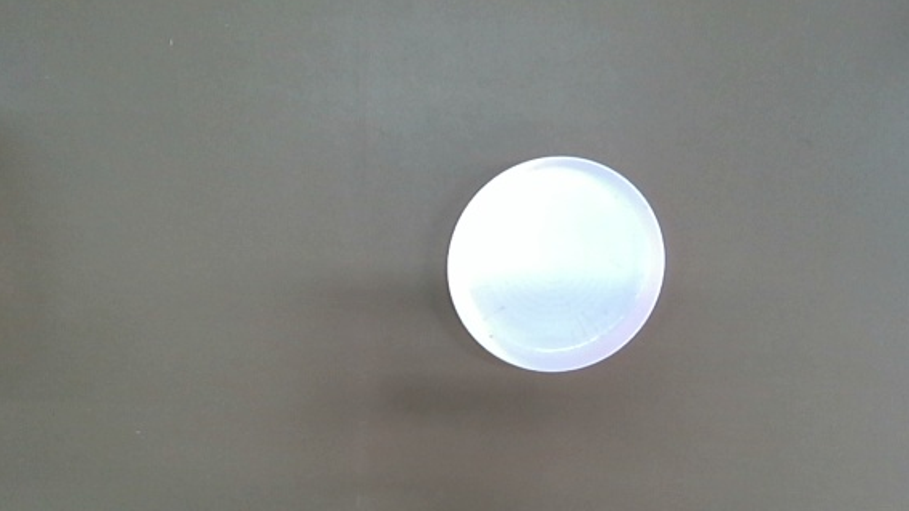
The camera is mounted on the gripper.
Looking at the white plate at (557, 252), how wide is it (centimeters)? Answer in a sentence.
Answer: Edge to edge, the white plate at (557, 252) spans 18.6 centimeters.
